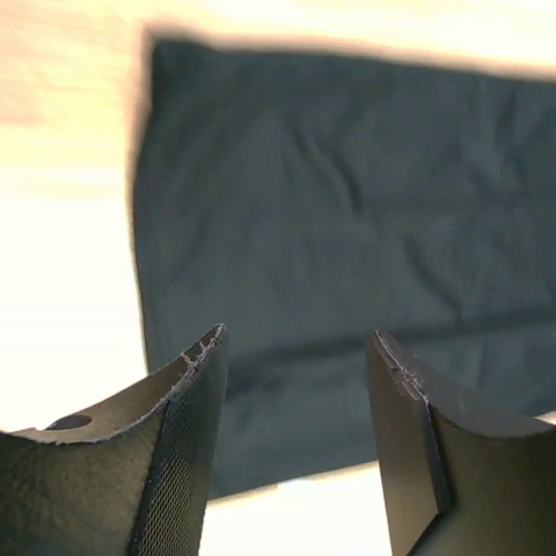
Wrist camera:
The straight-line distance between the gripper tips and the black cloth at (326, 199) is 16.2 cm.
